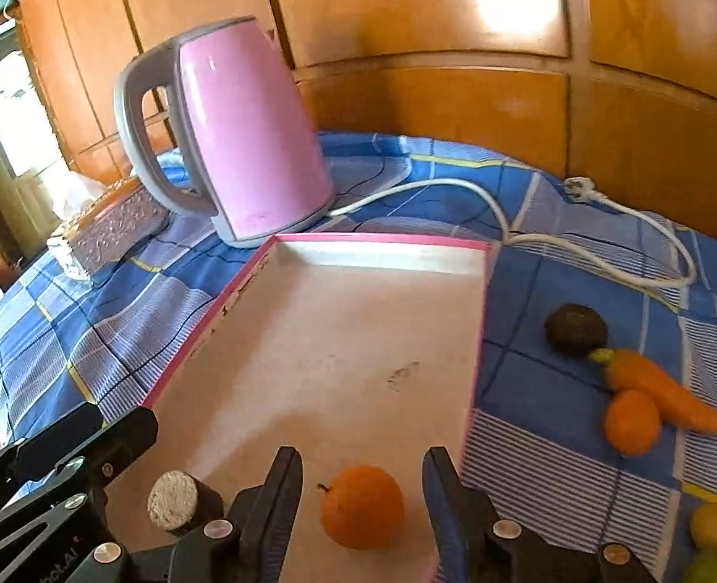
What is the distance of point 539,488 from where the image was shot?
0.527 feet

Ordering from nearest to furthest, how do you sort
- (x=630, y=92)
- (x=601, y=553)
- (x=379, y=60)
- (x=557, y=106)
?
(x=601, y=553), (x=630, y=92), (x=557, y=106), (x=379, y=60)

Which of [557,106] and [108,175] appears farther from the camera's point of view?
[108,175]

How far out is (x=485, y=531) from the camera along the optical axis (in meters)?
0.070

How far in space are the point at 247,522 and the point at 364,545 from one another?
8.5cm

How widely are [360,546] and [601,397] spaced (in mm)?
169

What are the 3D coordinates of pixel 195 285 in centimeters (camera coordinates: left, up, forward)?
(16.7, 1.0, 36.5)

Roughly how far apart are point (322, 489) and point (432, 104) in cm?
43.8

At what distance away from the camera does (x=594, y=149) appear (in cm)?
35.2

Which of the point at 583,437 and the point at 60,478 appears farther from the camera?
the point at 583,437

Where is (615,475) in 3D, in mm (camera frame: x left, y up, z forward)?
(-142, -94, 155)

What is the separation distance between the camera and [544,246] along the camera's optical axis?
28.9cm

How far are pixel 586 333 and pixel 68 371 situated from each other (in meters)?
0.446

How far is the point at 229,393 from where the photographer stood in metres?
0.239

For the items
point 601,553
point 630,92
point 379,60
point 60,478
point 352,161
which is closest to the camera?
point 601,553

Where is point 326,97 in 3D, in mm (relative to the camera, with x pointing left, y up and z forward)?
(47, 286, 505)

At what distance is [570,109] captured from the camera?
0.342 metres

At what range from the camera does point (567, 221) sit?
0.329 m

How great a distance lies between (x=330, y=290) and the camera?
305 millimetres

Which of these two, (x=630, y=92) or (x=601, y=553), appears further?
(x=630, y=92)

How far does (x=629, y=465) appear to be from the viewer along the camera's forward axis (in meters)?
0.157

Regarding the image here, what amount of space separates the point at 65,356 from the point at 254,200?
281mm

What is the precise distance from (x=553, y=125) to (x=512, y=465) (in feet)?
1.218
